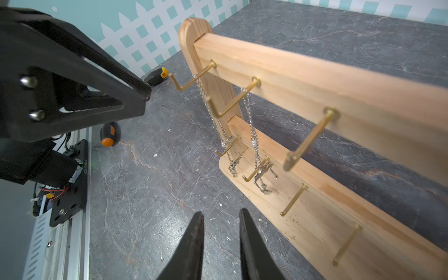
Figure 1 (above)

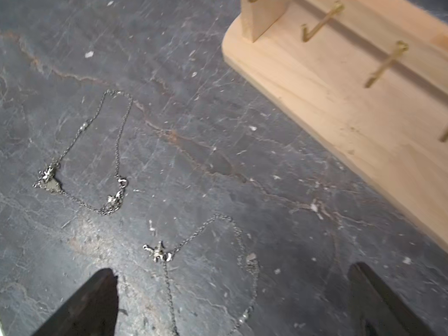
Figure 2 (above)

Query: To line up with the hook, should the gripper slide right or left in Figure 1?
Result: right
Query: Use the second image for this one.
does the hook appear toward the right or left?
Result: right
